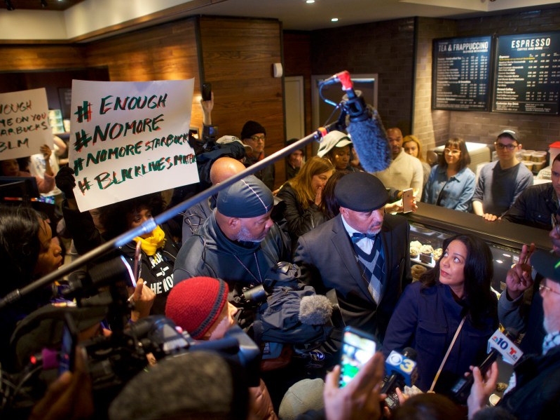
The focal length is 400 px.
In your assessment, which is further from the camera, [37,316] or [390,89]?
[390,89]

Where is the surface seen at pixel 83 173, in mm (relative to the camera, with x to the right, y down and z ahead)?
(-1111, -206, 2225)

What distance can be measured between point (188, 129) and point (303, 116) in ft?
17.6

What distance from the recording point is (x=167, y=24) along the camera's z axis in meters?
5.03

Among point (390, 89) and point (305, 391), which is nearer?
point (305, 391)

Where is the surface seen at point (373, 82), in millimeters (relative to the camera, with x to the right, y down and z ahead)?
(1535, -2102, 6529)

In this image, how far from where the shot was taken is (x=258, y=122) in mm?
5494

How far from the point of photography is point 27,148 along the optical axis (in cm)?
428

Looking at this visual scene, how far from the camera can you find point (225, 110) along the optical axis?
16.6 feet

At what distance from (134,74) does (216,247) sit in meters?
4.86

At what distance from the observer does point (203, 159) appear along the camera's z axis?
3478mm

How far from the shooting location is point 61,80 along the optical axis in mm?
8338

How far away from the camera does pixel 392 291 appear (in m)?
2.52

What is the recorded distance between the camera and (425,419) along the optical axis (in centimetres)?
104

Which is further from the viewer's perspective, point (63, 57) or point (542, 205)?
point (63, 57)

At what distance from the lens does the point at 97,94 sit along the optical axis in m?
2.23

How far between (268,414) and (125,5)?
5.27 m

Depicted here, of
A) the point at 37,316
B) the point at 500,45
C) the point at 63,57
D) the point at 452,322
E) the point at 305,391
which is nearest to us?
the point at 37,316

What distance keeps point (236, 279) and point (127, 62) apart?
5.19 meters

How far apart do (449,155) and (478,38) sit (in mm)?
2353

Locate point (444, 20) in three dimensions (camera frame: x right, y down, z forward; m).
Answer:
(2.50, -2.89, 6.05)

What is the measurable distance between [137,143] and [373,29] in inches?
201

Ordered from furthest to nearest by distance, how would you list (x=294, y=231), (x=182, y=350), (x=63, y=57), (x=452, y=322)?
(x=63, y=57), (x=294, y=231), (x=452, y=322), (x=182, y=350)
